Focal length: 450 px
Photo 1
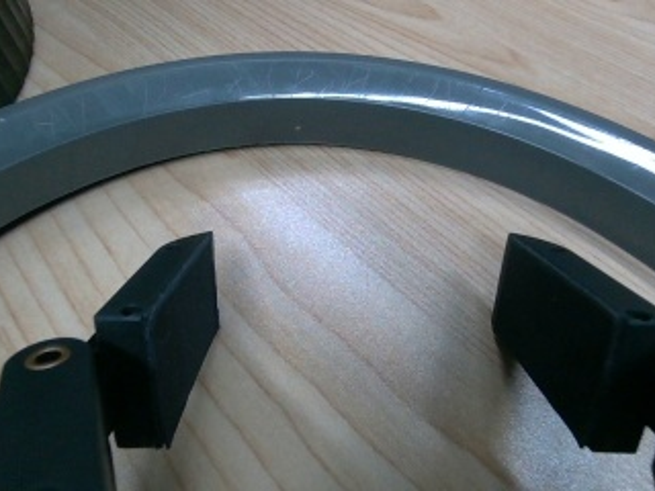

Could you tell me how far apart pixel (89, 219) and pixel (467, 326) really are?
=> roughly 10.3 cm
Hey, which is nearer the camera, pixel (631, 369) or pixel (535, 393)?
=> Pixel (631, 369) is closer.
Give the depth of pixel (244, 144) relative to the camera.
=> It's roughly 12.9 cm from the lens.
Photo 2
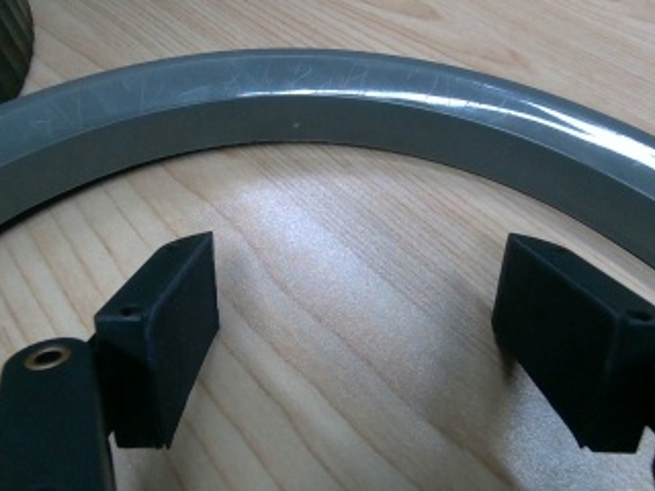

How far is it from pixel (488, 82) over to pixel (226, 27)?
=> They're about 9.7 cm apart.
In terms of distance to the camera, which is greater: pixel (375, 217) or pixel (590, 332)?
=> Pixel (375, 217) is the more distant one.
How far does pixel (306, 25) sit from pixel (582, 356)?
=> 14.1 cm or so.
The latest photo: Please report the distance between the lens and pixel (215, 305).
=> It's roughly 9.9 cm from the lens.
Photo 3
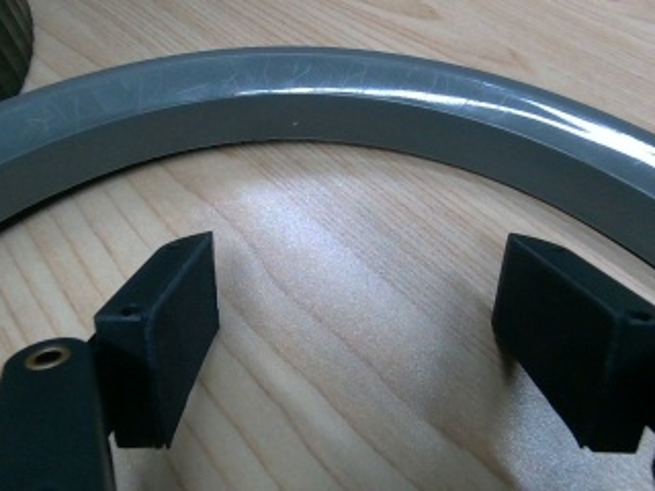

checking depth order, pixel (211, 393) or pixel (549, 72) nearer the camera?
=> pixel (211, 393)
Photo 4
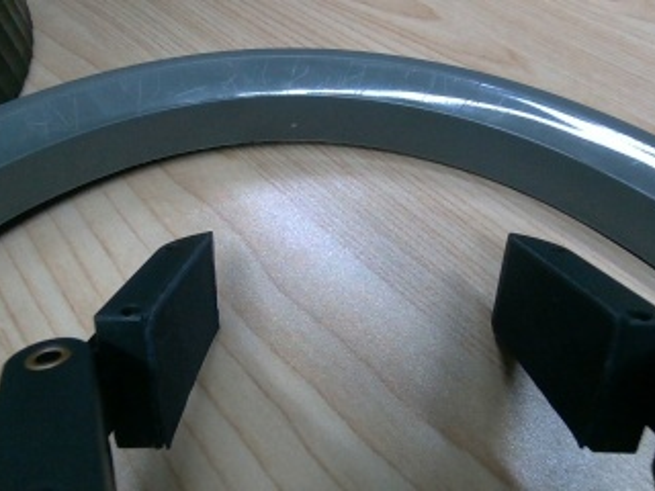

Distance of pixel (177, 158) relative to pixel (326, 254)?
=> They're about 5.4 cm apart.
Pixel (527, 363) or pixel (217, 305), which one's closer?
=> Pixel (527, 363) is in front.
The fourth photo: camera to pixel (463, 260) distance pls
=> Looks like 11.5 cm.
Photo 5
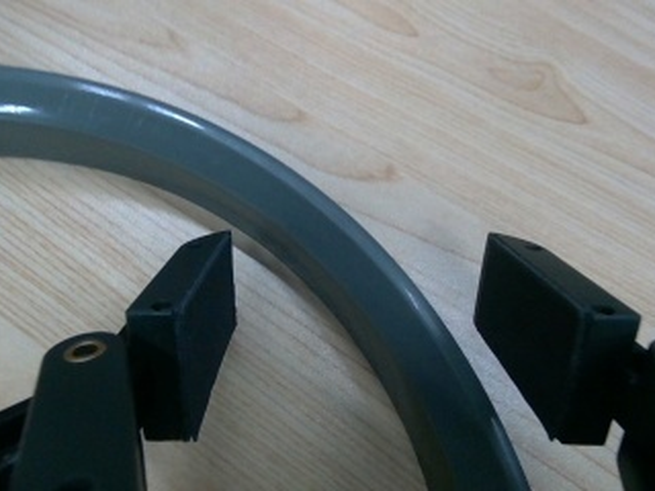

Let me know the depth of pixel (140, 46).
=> Roughly 14.2 cm from the viewpoint.
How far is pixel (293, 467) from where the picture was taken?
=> Maybe 10.2 cm.
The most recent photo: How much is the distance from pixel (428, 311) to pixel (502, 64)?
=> Roughly 10.9 cm.
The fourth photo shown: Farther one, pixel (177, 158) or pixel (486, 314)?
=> Pixel (177, 158) is the farther one.
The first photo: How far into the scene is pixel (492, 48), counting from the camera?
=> 15.6 cm, roughly.
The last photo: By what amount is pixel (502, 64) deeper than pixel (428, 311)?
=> About 5.9 cm further away.
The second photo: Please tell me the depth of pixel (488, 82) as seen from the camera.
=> 11.5 cm from the camera.
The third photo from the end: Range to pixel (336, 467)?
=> It's about 9.1 cm away.
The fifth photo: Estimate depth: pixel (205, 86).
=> It's 14.0 cm away.
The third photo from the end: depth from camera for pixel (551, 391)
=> 7.6 cm or so.
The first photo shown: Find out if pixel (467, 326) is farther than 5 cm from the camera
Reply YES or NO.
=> YES
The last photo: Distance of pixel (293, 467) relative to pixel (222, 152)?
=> About 7.9 cm, straight-line.
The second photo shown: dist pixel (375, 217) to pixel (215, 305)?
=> Around 4.9 cm.
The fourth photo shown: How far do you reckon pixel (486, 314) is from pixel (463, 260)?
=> About 1.5 cm, straight-line.
